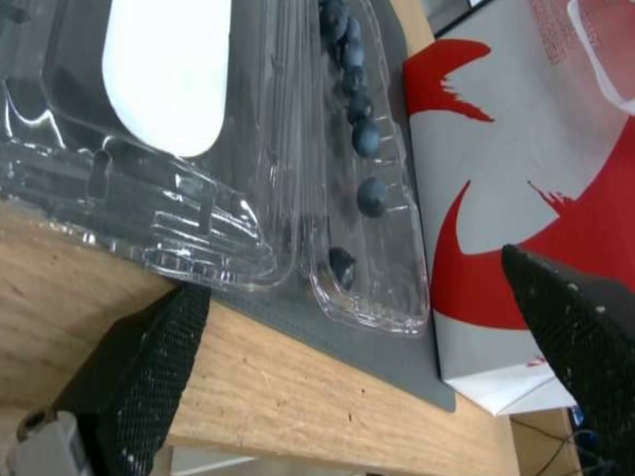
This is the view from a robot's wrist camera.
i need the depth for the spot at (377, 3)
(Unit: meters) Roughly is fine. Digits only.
0.39
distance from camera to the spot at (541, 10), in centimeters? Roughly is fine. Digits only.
33
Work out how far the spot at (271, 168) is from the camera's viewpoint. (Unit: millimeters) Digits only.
154
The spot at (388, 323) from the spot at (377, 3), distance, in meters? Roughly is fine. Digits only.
0.30
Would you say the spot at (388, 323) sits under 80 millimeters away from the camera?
no
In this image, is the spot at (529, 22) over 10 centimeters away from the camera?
yes
